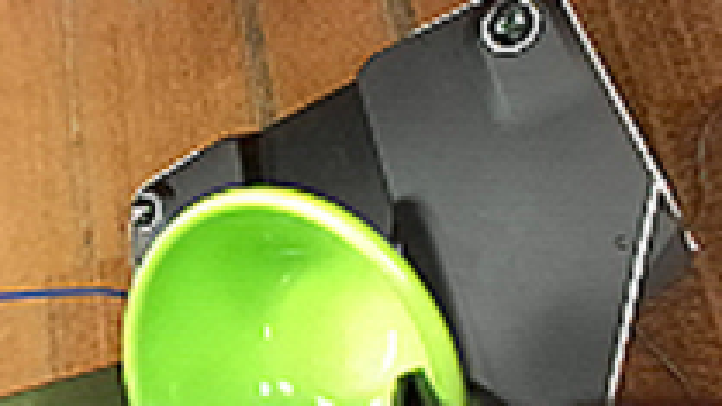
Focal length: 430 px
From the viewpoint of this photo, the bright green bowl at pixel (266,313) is 0.163 meters away.
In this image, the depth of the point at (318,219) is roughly 0.121 meters.
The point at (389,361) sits 0.149 meters from the camera.
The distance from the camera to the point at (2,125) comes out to 1.325 meters.
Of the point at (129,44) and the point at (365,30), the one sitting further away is the point at (129,44).
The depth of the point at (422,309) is 0.113 meters.
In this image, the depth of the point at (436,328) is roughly 0.112 meters.
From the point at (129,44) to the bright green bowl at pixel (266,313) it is 1.177 meters.
